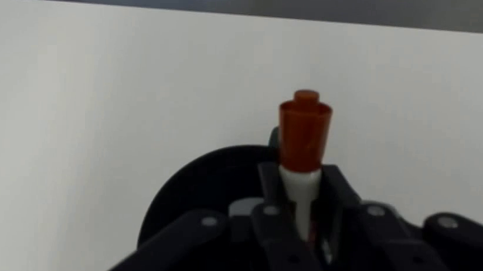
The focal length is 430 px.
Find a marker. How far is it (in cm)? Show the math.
Position in the image: (303, 112)
Opposite edges: (279, 161), (320, 167)
Size in the image = √((320 - 279)² + (167 - 161)²) = 41 px
Actual size ≈ 1.5 cm
Distance = focal length × actual size / size in the image = 430 × 1.5 / 41 = 15.7 cm
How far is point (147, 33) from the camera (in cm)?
35.2
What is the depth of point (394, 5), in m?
1.067
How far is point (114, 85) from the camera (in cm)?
32.6
